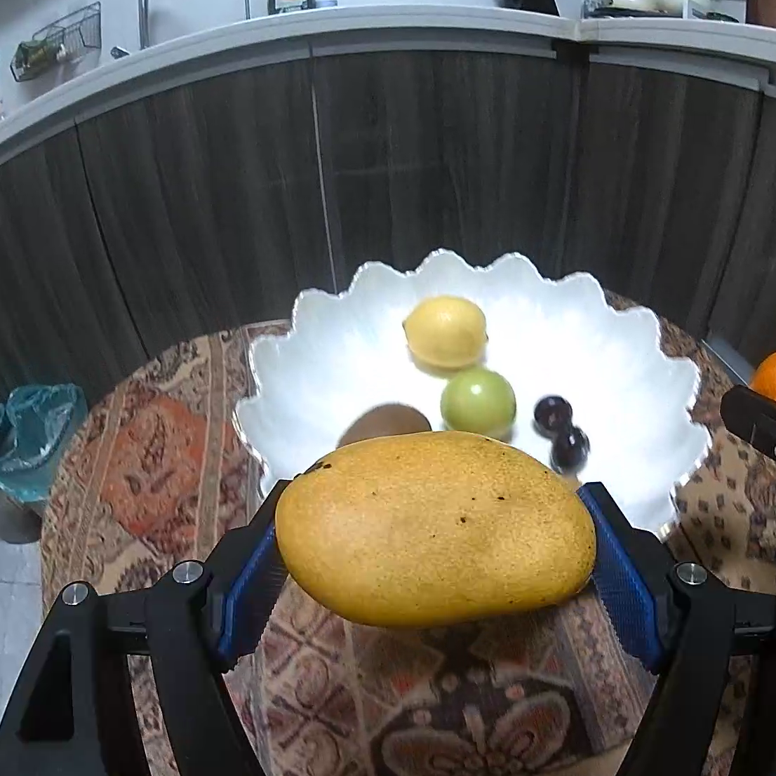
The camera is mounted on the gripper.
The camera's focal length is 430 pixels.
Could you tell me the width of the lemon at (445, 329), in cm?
5.9 centimetres

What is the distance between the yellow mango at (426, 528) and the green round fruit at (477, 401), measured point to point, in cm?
17.5 centimetres

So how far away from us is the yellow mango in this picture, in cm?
8.3 centimetres

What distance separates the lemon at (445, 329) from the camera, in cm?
30.3 centimetres

